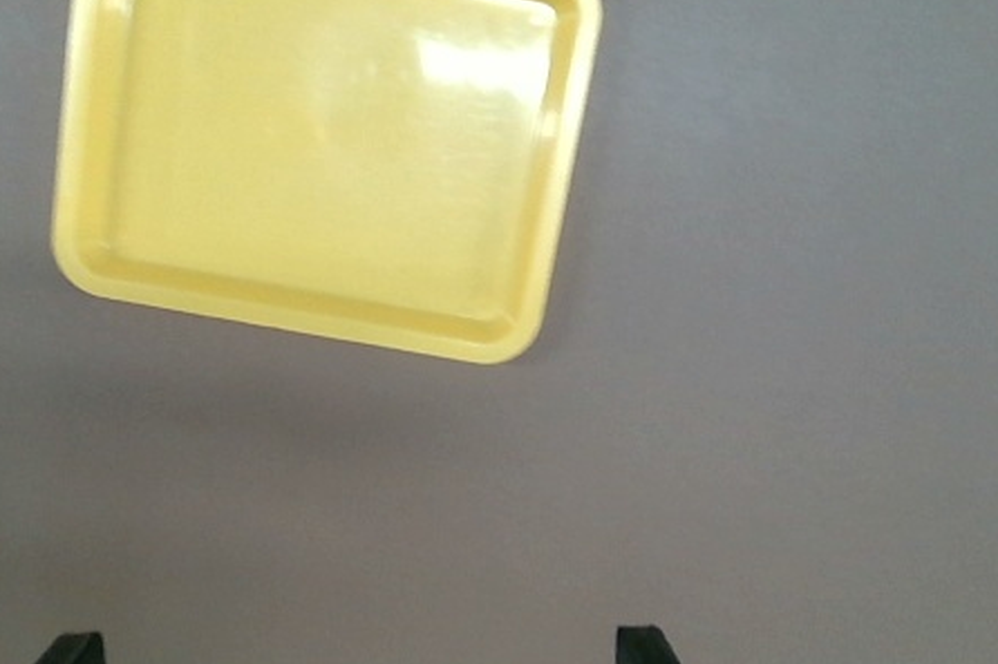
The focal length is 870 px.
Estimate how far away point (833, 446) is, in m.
0.606
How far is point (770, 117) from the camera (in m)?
0.566
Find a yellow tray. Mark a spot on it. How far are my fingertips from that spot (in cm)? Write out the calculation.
Where the fingertips would meet: pixel (362, 645), depth ≈ 16.4 cm
Yellow tray: pixel (325, 124), depth ≈ 58.4 cm
Forward = object depth - fingertip depth = 58.4 - 16.4 = 42.0 cm
Right of the fingertips ≈ -5.2 cm
Down from the fingertips ≈ -19.9 cm
Straight-line distance = sqrt(forward^2 + right^2 + down^2) = sqrt(42.0^2 + (-5.2)^2 + (-19.9)^2) = 46.8 cm
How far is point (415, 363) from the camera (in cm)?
61.1
